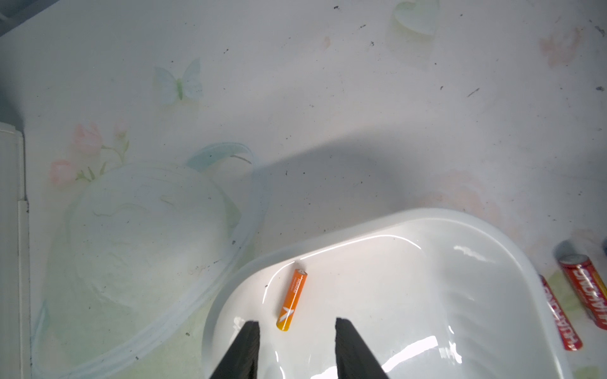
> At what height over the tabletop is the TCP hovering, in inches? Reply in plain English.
I'd estimate 2.7 in.
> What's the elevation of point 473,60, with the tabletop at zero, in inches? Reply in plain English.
Its height is 0.0 in.
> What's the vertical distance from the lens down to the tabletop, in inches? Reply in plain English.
The camera is at 6.5 in.
